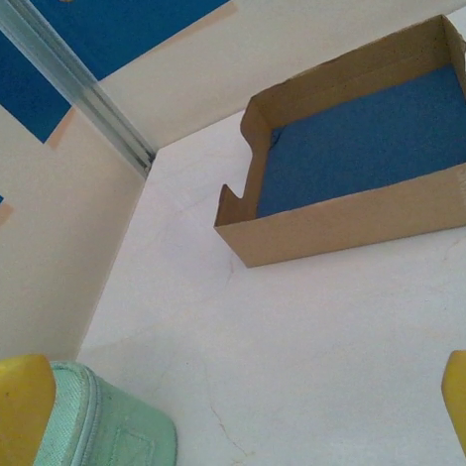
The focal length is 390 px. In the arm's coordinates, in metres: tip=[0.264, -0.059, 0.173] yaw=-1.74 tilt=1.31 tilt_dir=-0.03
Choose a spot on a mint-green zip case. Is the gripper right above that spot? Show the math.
Mint-green zip case: pixel (110, 431)
Going straight down, the gripper lands: below the image
Gap right in the image: about -0.143 m
Gap up in the image: about 0.042 m
Image right, in the arm's axes = (cos(yaw), sin(yaw)) = (cos(-1.74), sin(-1.74)) = (-0.168, -0.986)
Image up, in the arm's axes = (-sin(yaw), cos(yaw)) = (0.986, -0.168)
Move = gap right * image right + gap up * image up = -0.143 * (-0.168, -0.986) + 0.042 * (0.986, -0.168) = (0.065, 0.134) m
New position = tip + move = (0.264, -0.059) + (0.065, 0.134) = (0.329, 0.075) m
Distance to move = sqrt(0.065^2 + 0.134^2) = 0.149 m
Lined up (within 0.02 m)? 0.149 >= 0.02, so no
